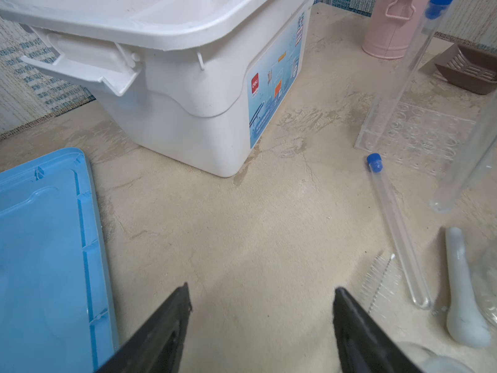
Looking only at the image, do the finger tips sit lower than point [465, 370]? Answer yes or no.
No
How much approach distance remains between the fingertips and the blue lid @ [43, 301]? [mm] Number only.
72
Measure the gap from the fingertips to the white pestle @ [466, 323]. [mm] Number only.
177
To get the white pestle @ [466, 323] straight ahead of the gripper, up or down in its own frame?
down
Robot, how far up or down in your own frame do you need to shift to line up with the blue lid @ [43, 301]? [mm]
down: 100
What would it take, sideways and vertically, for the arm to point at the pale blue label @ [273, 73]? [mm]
right: 19, up: 82
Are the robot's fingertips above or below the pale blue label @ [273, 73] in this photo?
Below
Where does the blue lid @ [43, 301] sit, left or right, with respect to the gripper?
left
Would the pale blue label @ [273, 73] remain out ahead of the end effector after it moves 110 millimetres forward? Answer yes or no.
Yes
